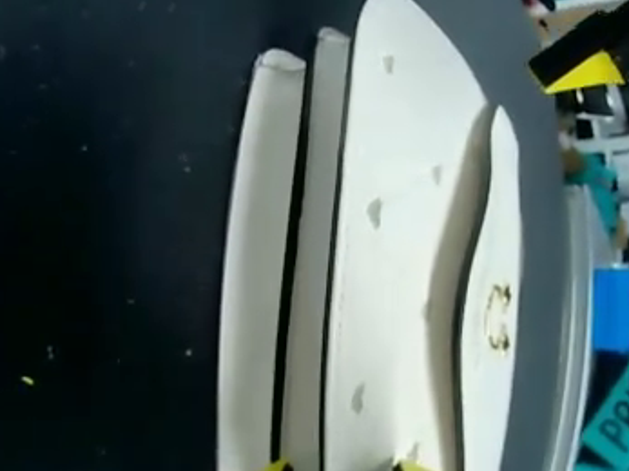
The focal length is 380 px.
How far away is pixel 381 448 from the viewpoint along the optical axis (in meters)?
0.096

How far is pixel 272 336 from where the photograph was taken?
12.7cm

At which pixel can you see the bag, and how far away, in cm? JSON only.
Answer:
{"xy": [376, 232], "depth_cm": 10.2}

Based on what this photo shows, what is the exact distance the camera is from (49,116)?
0.304ft

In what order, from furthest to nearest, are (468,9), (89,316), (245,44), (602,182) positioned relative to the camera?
1. (602,182)
2. (468,9)
3. (245,44)
4. (89,316)

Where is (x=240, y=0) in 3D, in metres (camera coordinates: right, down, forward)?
(-0.033, -0.103, 0.142)

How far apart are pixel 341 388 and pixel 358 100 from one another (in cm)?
7.6

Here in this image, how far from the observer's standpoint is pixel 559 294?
0.423m

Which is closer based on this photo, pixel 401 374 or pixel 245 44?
pixel 401 374

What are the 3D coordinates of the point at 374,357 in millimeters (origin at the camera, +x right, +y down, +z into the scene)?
(16, 32, 97)

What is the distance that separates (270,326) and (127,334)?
1.91 inches

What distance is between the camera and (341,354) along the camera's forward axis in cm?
8.9

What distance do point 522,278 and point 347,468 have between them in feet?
0.974

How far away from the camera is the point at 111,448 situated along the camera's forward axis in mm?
91

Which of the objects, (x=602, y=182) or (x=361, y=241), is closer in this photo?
(x=361, y=241)

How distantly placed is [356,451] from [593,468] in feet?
2.970

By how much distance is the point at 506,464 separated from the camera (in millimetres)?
284

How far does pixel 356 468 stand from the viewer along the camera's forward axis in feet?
0.287
